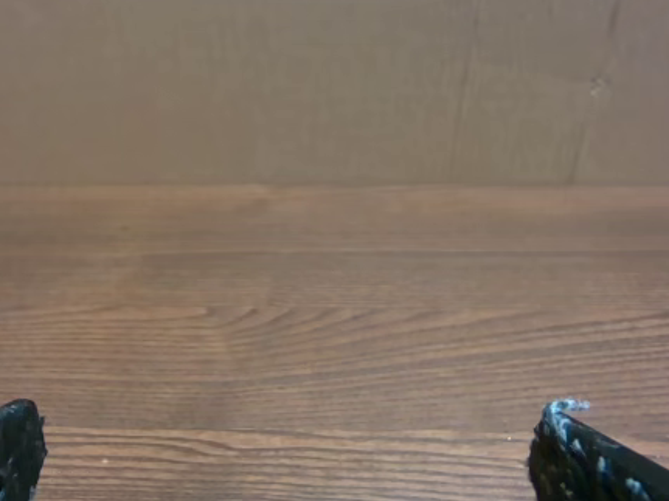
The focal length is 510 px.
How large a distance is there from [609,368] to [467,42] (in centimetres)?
36.3

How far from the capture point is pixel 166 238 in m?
0.500

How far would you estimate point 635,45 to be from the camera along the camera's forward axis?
1.844 ft

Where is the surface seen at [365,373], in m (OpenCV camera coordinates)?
(0.020, 0.083, 0.344)

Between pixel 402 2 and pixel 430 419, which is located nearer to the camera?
pixel 430 419

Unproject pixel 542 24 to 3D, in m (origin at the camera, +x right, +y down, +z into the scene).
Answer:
(0.217, -0.237, 0.546)

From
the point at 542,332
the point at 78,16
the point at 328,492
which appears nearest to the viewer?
the point at 328,492

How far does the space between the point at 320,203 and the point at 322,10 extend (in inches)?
8.05

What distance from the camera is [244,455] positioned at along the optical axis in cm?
28.1

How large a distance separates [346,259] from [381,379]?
0.507 ft

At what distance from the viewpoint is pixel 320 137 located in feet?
1.954

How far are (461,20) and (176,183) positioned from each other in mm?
375

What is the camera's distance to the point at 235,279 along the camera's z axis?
1.431 ft

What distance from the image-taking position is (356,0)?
1.721ft

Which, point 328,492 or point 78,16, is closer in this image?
point 328,492

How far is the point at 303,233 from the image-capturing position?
1.691 feet

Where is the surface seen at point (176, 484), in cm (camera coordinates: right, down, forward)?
(-8.5, 12.6, 26.3)

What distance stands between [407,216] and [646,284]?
0.740 feet

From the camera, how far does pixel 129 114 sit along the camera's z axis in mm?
572

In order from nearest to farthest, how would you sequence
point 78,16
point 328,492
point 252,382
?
1. point 328,492
2. point 252,382
3. point 78,16

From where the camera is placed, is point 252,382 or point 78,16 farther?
point 78,16

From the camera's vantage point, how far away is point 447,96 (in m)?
0.580

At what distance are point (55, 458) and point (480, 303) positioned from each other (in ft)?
1.056
